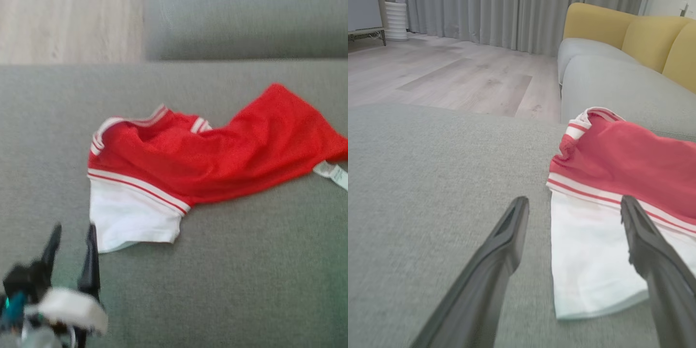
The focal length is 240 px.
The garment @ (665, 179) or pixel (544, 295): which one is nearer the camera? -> Of the garment @ (665, 179) and pixel (544, 295), nearest the camera position is pixel (544, 295).
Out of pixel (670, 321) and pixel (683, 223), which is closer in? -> Of pixel (670, 321) and pixel (683, 223), the lower depth value goes to pixel (670, 321).
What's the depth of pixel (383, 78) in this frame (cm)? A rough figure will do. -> The depth of pixel (383, 78) is 174cm.
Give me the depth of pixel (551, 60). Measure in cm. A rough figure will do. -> Along the camera's viewing axis, pixel (551, 60) is 312cm out.
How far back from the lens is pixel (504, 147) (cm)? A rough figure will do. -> Pixel (504, 147) has a depth from the camera of 31cm.
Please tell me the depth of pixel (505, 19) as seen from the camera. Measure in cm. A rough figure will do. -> The distance between the camera and pixel (505, 19) comes out to 329cm.
